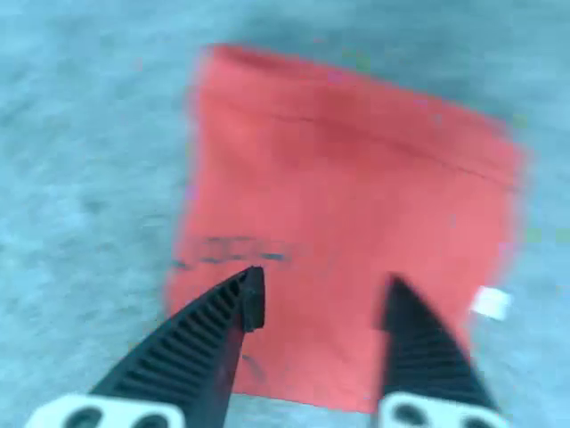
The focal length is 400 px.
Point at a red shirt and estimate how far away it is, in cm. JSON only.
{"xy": [356, 205], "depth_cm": 17.6}
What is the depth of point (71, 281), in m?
0.201
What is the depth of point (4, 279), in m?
0.197
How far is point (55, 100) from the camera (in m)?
0.180
